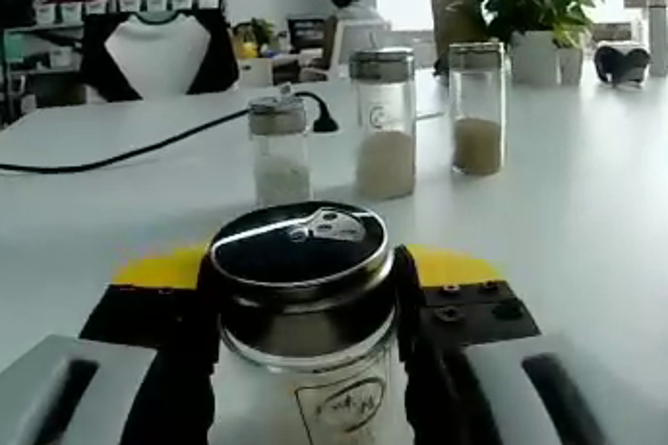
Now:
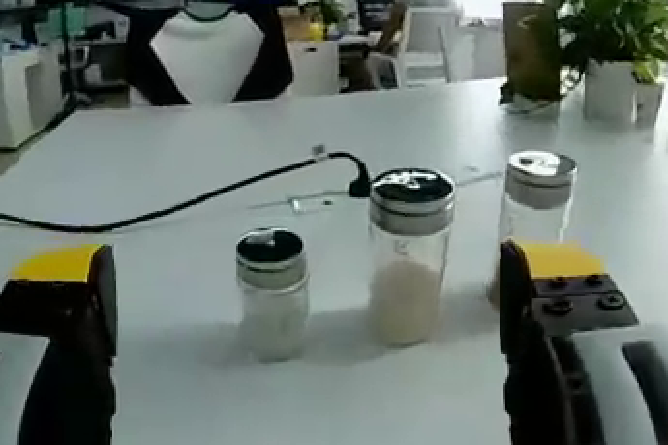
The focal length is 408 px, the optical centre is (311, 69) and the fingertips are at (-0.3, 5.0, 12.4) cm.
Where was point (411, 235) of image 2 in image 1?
[388, 82]
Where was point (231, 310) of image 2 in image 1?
[235, 198]
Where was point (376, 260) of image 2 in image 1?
[358, 136]
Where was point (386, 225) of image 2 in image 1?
[365, 74]
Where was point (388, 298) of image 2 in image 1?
[372, 164]
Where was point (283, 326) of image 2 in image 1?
[295, 179]
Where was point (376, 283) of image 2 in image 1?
[361, 152]
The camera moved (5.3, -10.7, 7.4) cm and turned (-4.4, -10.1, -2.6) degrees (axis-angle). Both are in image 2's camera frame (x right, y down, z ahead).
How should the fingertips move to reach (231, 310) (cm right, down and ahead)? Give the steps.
Same point in image 1: (235, 198)
Lens distortion: too large to triangulate
Depth by eye ≈ 27.7 cm
Right of the camera ≈ -6.3 cm
Down from the camera ≈ 19.1 cm
Offset = (right, down, depth) - fingertips = (-6.3, 19.1, 27.7) - (-0.3, 5.0, 12.4) = (-6.0, 14.1, 15.3) cm
Between the fingers? no
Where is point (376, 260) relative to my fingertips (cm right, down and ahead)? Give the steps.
Same point in image 1: (358, 136)
Lens distortion: too large to triangulate
Depth by eye ≈ 23.4 cm
Right of the camera ≈ 4.1 cm
Down from the camera ≈ 12.0 cm
Offset = (right, down, depth) - fingertips = (4.1, 12.0, 23.4) - (-0.3, 5.0, 12.4) = (4.4, 7.0, 11.0) cm
Between the fingers? no
